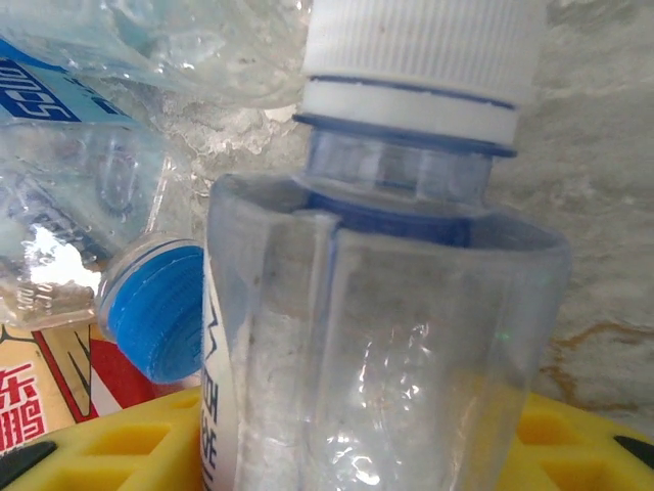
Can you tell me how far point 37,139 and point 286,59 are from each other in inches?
2.57

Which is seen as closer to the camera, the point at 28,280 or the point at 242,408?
the point at 242,408

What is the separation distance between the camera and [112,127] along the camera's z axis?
0.378ft

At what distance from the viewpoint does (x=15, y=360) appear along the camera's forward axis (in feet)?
0.399

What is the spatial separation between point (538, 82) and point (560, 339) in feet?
0.173

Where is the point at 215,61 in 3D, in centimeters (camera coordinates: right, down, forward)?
(-3.4, -5.5, 11.9)

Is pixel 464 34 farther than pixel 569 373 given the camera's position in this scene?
No

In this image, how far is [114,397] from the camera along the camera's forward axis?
128mm

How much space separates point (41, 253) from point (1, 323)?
45 mm

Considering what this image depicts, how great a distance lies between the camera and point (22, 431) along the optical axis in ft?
0.374

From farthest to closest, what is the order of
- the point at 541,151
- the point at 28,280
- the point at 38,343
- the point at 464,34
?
the point at 38,343
the point at 28,280
the point at 541,151
the point at 464,34

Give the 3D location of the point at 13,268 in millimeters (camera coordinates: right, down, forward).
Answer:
(-80, 6, 101)

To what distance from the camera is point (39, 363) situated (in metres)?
0.122

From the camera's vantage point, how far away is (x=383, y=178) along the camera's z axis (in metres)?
0.065

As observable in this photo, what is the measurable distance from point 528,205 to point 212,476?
0.078m

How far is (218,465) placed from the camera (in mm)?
62

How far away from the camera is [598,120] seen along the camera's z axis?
0.241ft
